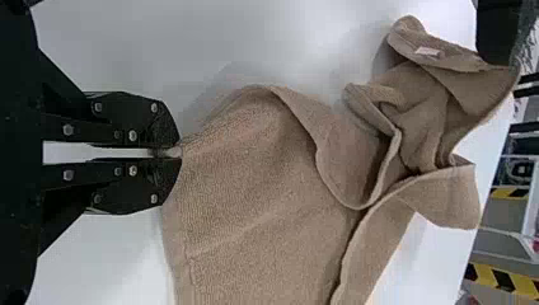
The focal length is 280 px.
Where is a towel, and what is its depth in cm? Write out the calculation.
Pixel: (308, 179)
Edges: (168, 255), (495, 111)
Size in pixels = √((495 − 168)² + (255 − 111)²) = 357 px
Real size ≈ 32.9 cm
Depth = focal length × real size ÷ size in pixels = 280 × 32.9 ÷ 357 = 25.8 cm
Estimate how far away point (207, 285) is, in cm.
22.2
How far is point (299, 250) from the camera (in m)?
0.27
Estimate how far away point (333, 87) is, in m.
0.31
